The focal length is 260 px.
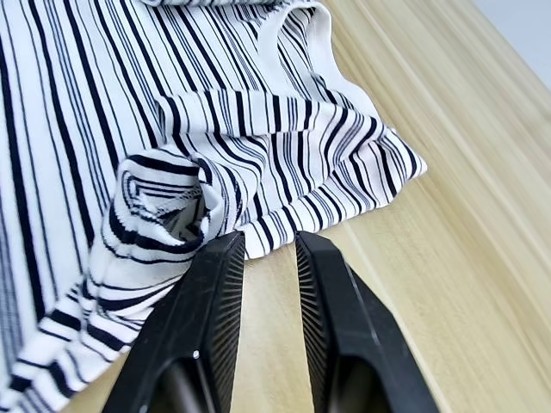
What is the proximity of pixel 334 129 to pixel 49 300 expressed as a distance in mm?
178

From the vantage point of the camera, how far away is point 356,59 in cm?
29.0

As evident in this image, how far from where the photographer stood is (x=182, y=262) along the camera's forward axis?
0.091m

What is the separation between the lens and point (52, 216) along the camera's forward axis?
0.116 meters

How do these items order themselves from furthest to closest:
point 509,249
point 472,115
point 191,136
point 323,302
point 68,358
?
point 472,115
point 509,249
point 191,136
point 68,358
point 323,302

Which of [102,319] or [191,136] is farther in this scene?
[191,136]

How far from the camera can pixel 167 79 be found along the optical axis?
17.6cm

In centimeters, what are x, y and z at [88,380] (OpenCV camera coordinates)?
(-6.7, 5.8, 9.4)

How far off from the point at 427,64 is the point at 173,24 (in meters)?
0.336

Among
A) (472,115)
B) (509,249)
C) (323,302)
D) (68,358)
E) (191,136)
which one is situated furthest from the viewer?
(472,115)

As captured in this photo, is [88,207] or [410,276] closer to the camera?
[88,207]

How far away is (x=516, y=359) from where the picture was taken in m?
0.189

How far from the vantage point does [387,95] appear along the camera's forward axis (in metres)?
0.283

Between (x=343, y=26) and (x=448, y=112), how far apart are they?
165mm

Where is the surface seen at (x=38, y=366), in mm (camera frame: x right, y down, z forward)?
(-84, 52, 91)

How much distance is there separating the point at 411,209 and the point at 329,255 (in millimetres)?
178

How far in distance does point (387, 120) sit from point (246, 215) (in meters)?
0.197

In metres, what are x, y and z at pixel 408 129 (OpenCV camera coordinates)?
(0.138, -0.095, 0.270)

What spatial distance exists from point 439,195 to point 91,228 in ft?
0.875

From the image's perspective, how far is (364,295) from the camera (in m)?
0.063

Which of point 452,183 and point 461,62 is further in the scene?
point 461,62

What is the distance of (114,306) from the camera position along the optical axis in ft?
0.328

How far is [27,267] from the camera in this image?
103 mm
